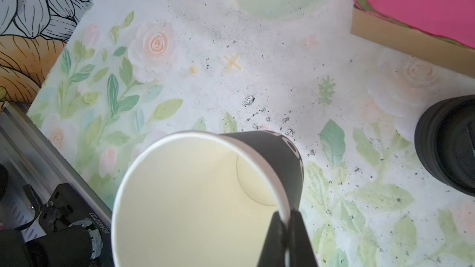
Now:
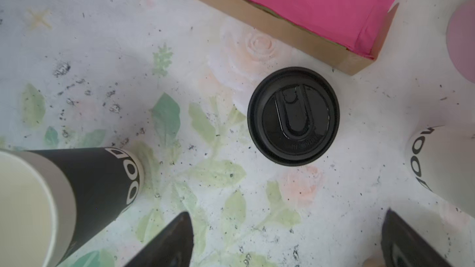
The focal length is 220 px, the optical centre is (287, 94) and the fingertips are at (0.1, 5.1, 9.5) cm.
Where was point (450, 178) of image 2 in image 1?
out of view
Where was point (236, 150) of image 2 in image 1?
[401, 175]
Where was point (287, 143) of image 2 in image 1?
out of view
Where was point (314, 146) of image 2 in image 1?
out of view
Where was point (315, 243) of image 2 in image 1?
out of view
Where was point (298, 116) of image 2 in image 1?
out of view
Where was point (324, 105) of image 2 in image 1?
out of view
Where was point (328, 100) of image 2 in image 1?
out of view
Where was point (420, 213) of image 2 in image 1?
out of view
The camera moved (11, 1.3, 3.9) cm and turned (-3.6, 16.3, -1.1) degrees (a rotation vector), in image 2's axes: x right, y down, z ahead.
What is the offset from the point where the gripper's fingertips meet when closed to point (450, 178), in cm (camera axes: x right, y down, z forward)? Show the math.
Match in image 1: out of view, so can't triangulate
Estimated depth ≈ 17.7 cm
Right of the camera ≈ 13.2 cm
Down from the camera ≈ 6.3 cm
Offset = (right, down, depth) - fingertips = (13.2, 6.3, 17.7) - (0.1, 5.1, 9.5) = (13.1, 1.2, 8.2) cm
Is that point where the fingertips would close? no
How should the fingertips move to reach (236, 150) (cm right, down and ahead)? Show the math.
Match in image 1: (401, 175)
Lens distortion: small
Corrected for the turn = (401, 175) rotated by (3.6, -16.3, 1.1) degrees = (328, 154)
Parallax in x = 328 - 236 = 92 px
Pixels from centre = 328 - 287 = 41 px
Depth = (focal length * move right - pixels from centre * move ahead) / parallax = (220 * 11 - 41 * 3.9) / 92 = (2420 - 159.9) / 92 = 2260.1 / 92 = 24.6 cm
Right of the camera ≈ -5.7 cm
Down from the camera ≈ 5.8 cm
Offset = (right, down, depth) - fingertips = (-5.7, 5.8, 24.6) - (0.1, 5.1, 9.5) = (-5.8, 0.7, 15.1) cm
Is that point where the fingertips would close? no
